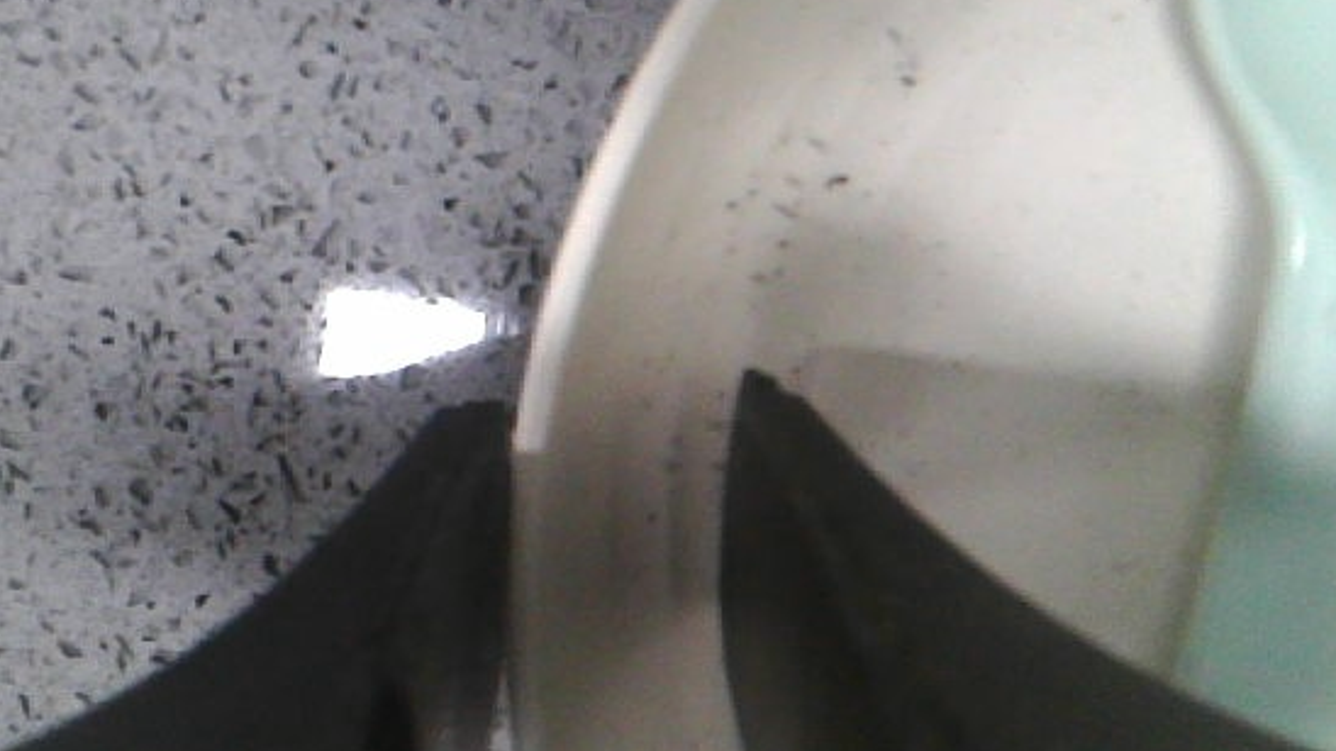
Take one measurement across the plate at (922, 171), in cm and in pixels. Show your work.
Actual size ≈ 7.1 cm
Opposite edges: (570, 235), (1261, 273)
Apparent size = √((1261 − 570)² + (273 − 235)²) = 692 px
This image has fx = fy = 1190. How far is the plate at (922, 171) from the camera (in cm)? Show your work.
Distance = focal length × actual size ÷ apparent size = 1190 × 7.1 ÷ 692 = 12.2 cm
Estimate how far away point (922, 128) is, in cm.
12.6
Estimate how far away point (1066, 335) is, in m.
0.127
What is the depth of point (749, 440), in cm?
10.8
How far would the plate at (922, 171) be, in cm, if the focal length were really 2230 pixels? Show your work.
Distance = focal length × actual size ÷ apparent size = 2230 × 7.1 ÷ 692 = 22.9 cm
